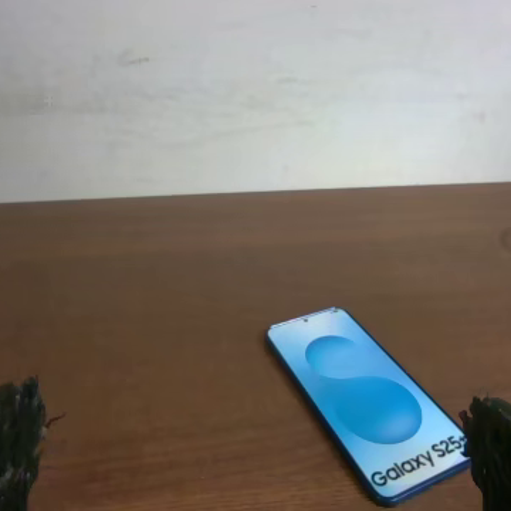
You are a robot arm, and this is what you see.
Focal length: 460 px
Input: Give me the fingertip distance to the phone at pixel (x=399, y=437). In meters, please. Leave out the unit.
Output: 0.220
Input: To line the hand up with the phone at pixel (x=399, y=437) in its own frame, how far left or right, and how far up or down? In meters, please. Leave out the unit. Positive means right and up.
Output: [0.084, -0.153]
